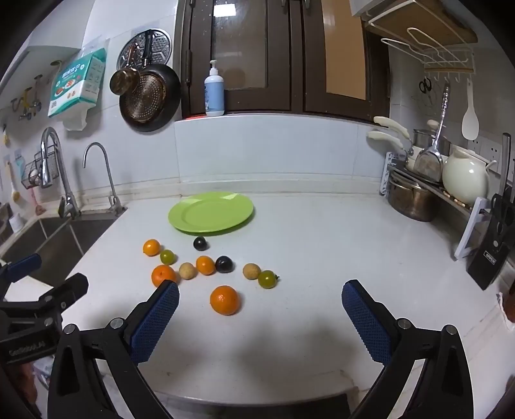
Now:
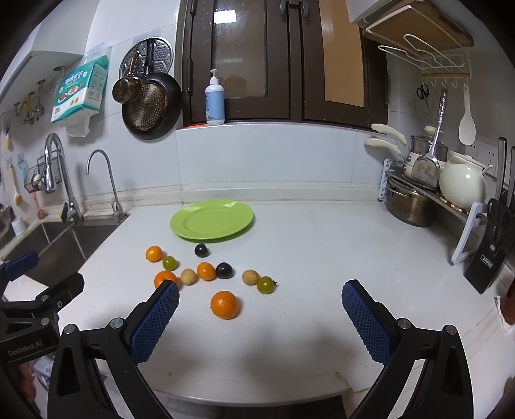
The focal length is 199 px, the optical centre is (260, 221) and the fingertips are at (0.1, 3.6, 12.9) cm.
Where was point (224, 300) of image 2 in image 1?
[224, 295]
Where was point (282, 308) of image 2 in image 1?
[284, 304]
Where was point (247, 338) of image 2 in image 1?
[248, 335]
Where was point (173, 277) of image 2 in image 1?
[171, 272]
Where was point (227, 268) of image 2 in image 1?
[227, 261]
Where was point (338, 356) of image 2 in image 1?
[342, 353]
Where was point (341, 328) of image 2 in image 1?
[345, 325]
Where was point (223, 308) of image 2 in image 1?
[223, 303]
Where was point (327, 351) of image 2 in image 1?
[331, 348]
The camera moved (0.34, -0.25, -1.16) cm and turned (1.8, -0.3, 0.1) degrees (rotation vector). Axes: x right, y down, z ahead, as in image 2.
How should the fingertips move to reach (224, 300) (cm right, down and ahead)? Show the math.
In image 1: (224, 295)
Lens distortion: small
Corrected for the turn = (224, 295) rotated by (-1.8, 0.3, -0.1) degrees = (225, 302)
Disparity in y = 302 - 300 = 2 px, too small to triangulate
Estimated depth ≈ 24.9 cm
Right of the camera ≈ -4.9 cm
Down from the camera ≈ 10.6 cm
From the fingertips = (right, down, depth) - fingertips = (-4.9, 10.6, 24.9) - (0.1, 3.6, 12.9) = (-5.0, 7.0, 12.0) cm
Between the fingers? no
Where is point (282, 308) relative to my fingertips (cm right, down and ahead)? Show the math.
In image 1: (284, 304)
Lens distortion: small
Corrected for the turn = (284, 304) rotated by (-1.8, 0.3, -0.1) degrees = (286, 311)
Disparity in x = 286 - 282 = 4 px, too small to triangulate
Estimated depth ≈ 27.6 cm
Right of the camera ≈ 3.3 cm
Down from the camera ≈ 13.1 cm
From the fingertips = (right, down, depth) - fingertips = (3.3, 13.1, 27.6) - (0.1, 3.6, 12.9) = (3.2, 9.5, 14.7) cm
Between the fingers? no
